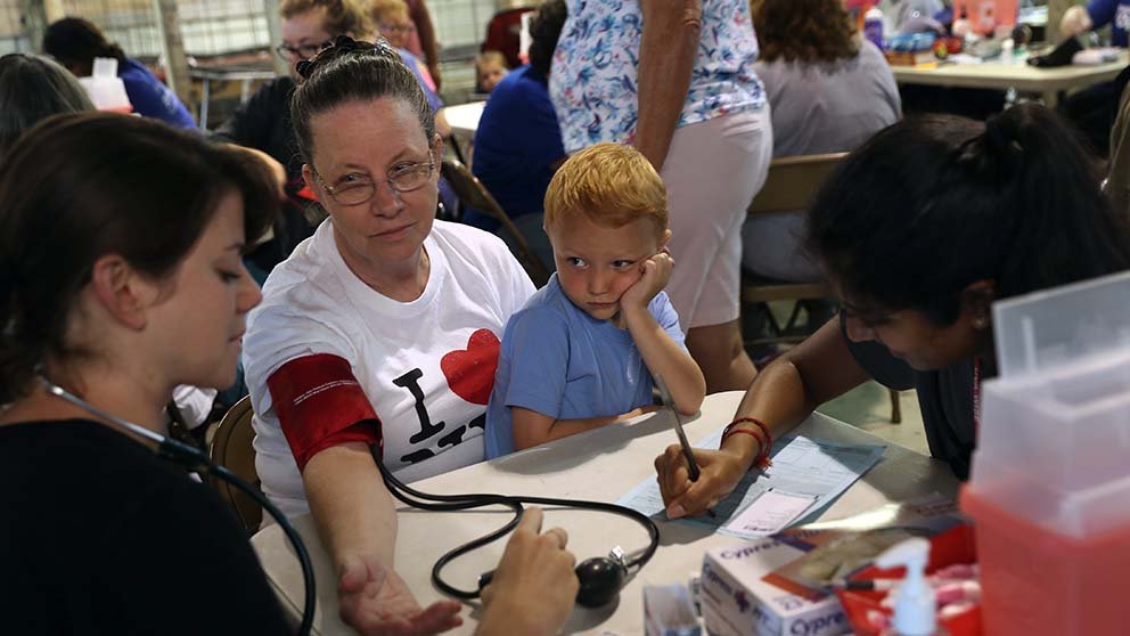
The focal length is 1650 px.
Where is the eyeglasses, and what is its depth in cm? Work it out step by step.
Location: (369, 186)
Edge pixels: (327, 192), (434, 170)
Span in pixels = √((434 - 327)² + (192 - 170)²) = 109 px
True span ≈ 13.4 cm
Depth = focal length · true span / span in pixels = 1650 · 13.4 / 109 = 202.8 cm
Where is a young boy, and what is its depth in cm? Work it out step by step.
Location: (594, 310)
Edge pixels: (562, 435), (635, 151)
Span in pixels = √((635 - 562)² + (435 - 151)²) = 293 px
True span ≈ 36.5 cm
Depth = focal length · true span / span in pixels = 1650 · 36.5 / 293 = 205.5 cm
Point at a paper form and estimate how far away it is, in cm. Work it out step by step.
Location: (783, 475)
Edge pixels: (619, 503), (881, 455)
Span in pixels = √((881 - 619)² + (503 - 455)²) = 266 px
True span ≈ 29.9 cm
Depth = focal length · true span / span in pixels = 1650 · 29.9 / 266 = 185.5 cm
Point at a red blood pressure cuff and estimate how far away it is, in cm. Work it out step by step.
Location: (321, 406)
Edge pixels: (278, 369), (382, 449)
Span in pixels = √((382 - 278)² + (449 - 369)²) = 131 px
True span ≈ 15.0 cm
Depth = focal length · true span / span in pixels = 1650 · 15.0 / 131 = 188.9 cm
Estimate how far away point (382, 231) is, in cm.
202.1
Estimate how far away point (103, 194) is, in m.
1.463
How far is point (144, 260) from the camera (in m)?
1.483
